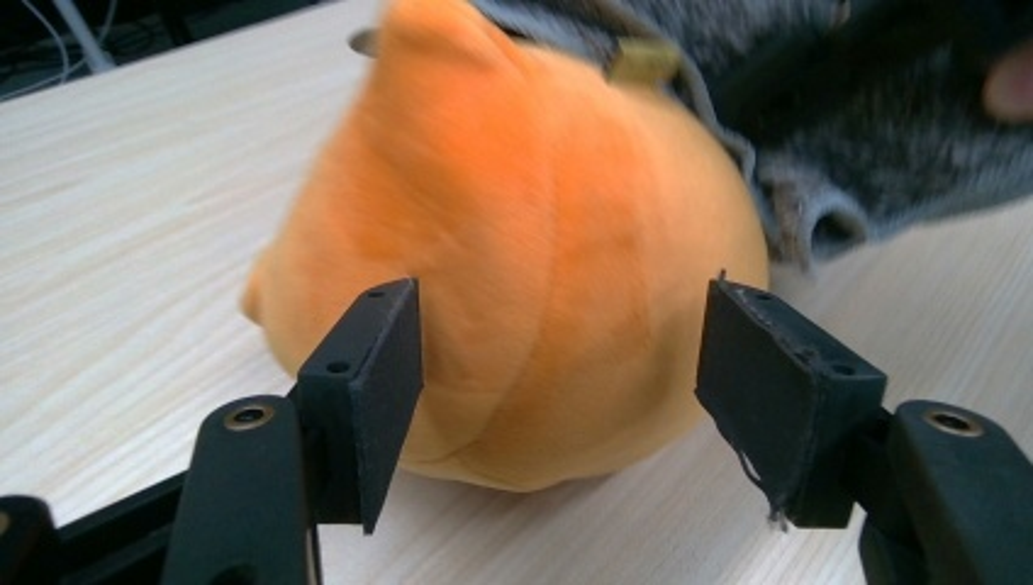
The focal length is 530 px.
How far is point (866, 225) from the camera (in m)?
0.138
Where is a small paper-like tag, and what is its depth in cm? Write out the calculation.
Pixel: (646, 59)
Edge pixels: (644, 40), (644, 84)
Apparent size = 84 − 40 = 44 px
Actual size ≈ 1.1 cm
Distance = focal length × actual size ÷ apparent size = 530 × 1.1 ÷ 44 = 13.2 cm
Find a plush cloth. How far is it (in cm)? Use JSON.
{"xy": [905, 159], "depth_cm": 12.9}
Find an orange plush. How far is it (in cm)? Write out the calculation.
Pixel: (525, 184)
Edge pixels: (409, 470), (610, 83)
Apparent size = √((610 − 409)² + (470 − 83)²) = 436 px
Actual size ≈ 10.3 cm
Distance = focal length × actual size ÷ apparent size = 530 × 10.3 ÷ 436 = 12.5 cm
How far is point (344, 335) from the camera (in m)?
0.079
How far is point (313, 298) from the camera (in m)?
0.115
